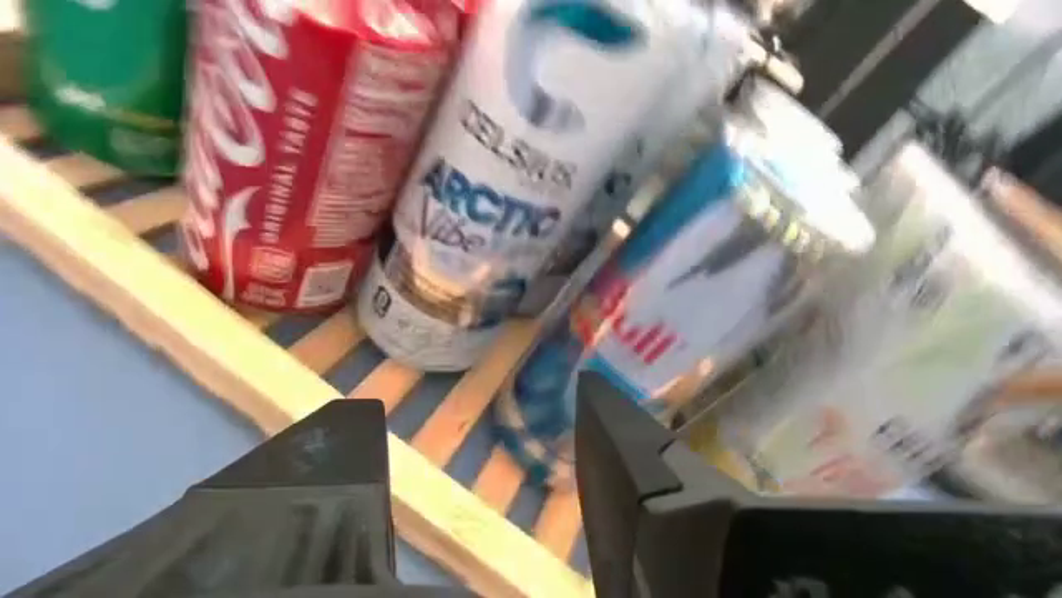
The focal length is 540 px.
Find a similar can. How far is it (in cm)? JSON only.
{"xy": [573, 65], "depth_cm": 12.7}
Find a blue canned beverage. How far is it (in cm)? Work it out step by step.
Location: (706, 279)
Endpoints: (618, 251), (742, 353)
Size in the image = sqrt((742 - 618)**2 + (353 - 251)**2) = 161 px
True size ~ 4.8 cm
Distance from the camera = focal length * true size / size in the image = 540 * 4.8 / 161 = 16.1 cm
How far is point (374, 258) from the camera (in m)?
0.19
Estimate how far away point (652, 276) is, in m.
0.15
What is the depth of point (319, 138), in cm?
14.7
